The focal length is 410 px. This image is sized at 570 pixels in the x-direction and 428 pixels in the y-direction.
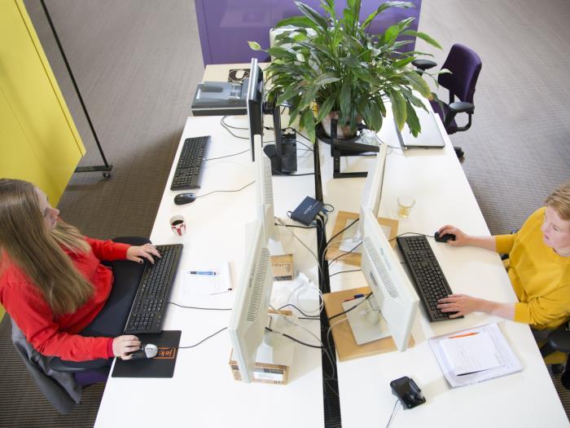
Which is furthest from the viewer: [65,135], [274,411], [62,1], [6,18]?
[62,1]

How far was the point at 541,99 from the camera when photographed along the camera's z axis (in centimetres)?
397

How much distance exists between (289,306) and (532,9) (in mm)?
5825

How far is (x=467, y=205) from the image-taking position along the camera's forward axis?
6.79ft

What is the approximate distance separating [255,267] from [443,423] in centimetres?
82

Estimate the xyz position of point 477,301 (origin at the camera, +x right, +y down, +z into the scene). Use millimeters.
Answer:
(764, 346, 1602)

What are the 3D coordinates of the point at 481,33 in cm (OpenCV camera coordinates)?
(240, -220, 492)

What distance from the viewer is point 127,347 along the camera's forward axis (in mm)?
1515

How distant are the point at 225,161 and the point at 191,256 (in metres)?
0.70

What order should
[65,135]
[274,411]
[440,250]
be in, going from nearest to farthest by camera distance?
[274,411]
[440,250]
[65,135]

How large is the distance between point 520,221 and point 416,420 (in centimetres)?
207

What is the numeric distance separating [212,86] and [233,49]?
126 centimetres

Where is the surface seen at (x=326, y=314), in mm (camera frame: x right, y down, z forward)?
(169, 402, 1642)

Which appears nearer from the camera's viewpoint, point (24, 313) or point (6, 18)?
point (24, 313)

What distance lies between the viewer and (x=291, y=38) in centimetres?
211

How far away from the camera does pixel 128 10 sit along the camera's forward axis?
555 centimetres

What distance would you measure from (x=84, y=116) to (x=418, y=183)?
10.5ft

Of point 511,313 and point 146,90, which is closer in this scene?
point 511,313

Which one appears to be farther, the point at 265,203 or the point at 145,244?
the point at 145,244

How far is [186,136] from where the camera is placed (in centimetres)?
255

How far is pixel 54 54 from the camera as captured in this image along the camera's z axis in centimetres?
471

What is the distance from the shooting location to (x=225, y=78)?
3.03m

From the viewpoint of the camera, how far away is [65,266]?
153 cm
